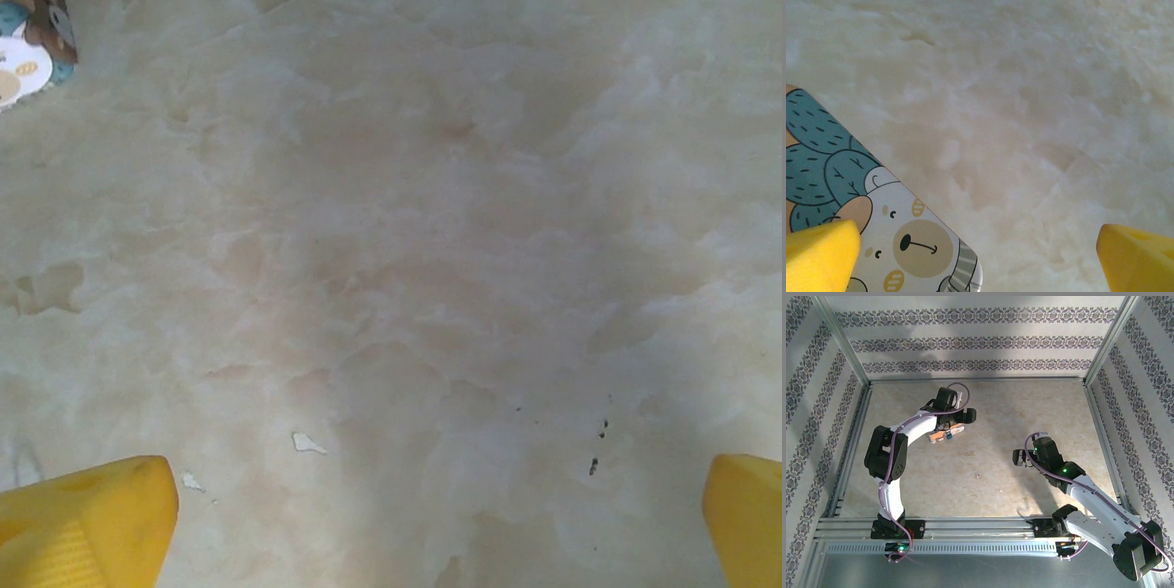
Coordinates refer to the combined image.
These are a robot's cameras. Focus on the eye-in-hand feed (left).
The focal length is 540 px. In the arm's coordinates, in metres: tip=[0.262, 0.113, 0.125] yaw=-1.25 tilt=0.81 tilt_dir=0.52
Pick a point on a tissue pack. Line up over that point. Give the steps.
Tissue pack: pixel (27, 27)
Going straight down, the gripper lands at: (503, 474)
Error right in the picture ≈ -0.234 m
Error up in the picture ≈ 0.221 m
Picture right, in the arm's axes = (cos(yaw), sin(yaw)) = (cos(-1.25), sin(-1.25)) = (0.315, -0.949)
Picture up, in the arm's axes = (-sin(yaw), cos(yaw)) = (0.949, 0.315)
Move = error right * picture right + error up * picture up = -0.234 * (0.315, -0.949) + 0.221 * (0.949, 0.315) = (0.136, 0.292) m
New position = tip + move = (0.262, 0.113) + (0.136, 0.292) = (0.398, 0.405) m
Distance to move = sqrt(0.136^2 + 0.292^2) = 0.322 m
Lined up already (within 0.02 m)? 0.322 >= 0.02, so no
